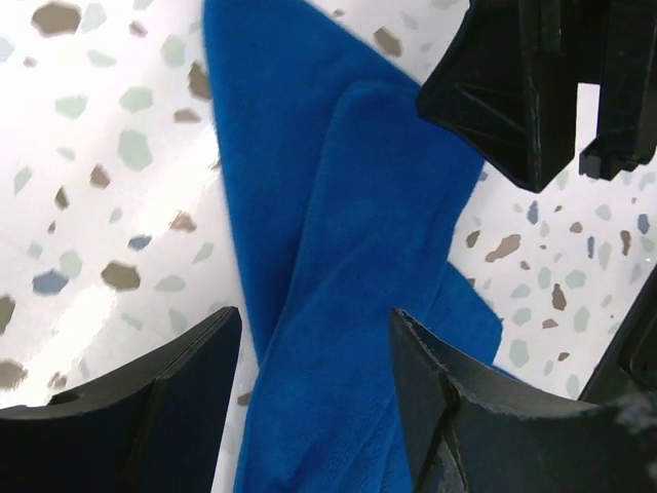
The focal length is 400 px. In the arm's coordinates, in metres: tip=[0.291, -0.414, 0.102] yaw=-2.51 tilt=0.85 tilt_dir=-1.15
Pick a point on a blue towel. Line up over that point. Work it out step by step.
Blue towel: pixel (347, 190)
Where the gripper would land: (285, 290)
Gap right in the picture ≈ 0.036 m
Gap up in the picture ≈ 0.056 m
Picture right, in the arm's axes = (cos(yaw), sin(yaw)) = (cos(-2.51), sin(-2.51)) = (-0.807, -0.590)
Picture up, in the arm's axes = (-sin(yaw), cos(yaw)) = (0.590, -0.807)
Move = gap right × picture right + gap up × picture up = 0.036 × (-0.807, -0.590) + 0.056 × (0.590, -0.807) = (0.004, -0.066) m
Target = tip + move = (0.291, -0.414) + (0.004, -0.066) = (0.295, -0.480) m
Length of the move = √(0.004² + (-0.066)²) = 0.066 m
Lined up to begin with (within 0.02 m)? 0.066 ≥ 0.02, so no
